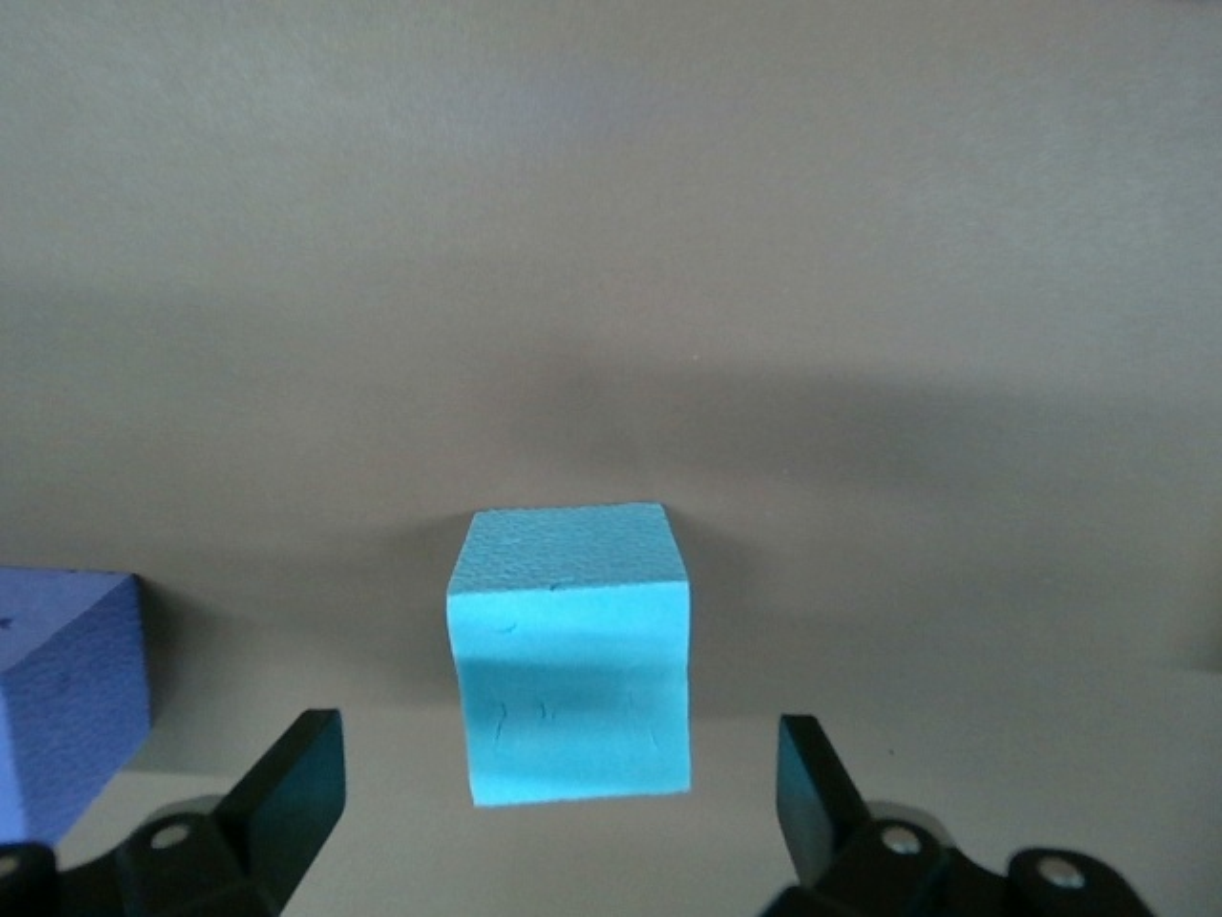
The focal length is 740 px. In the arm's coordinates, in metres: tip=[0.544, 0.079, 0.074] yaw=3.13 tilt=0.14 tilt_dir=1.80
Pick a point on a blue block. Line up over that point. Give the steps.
Blue block: at (569, 652)
Where the gripper would land: (568, 679)
Gap right in the picture: about 0.000 m
Gap up in the picture: about 0.007 m
Picture right, in the arm's axes = (cos(yaw), sin(yaw)) = (cos(3.13), sin(3.13)) = (-1.000, 0.012)
Picture up, in the arm's axes = (-sin(yaw), cos(yaw)) = (-0.012, -1.000)
Move = gap right * picture right + gap up * picture up = 0.000 * (-1.000, 0.012) + 0.007 * (-0.012, -1.000) = (0.000, -0.007) m
Goal = tip + move = (0.544, 0.079) + (0.000, -0.007) = (0.544, 0.072) m
Length of the move = sqrt(0.000^2 + (-0.007)^2) = 0.007 m
Lined up before the move (within 0.02 m)? 0.007 < 0.02, so yes
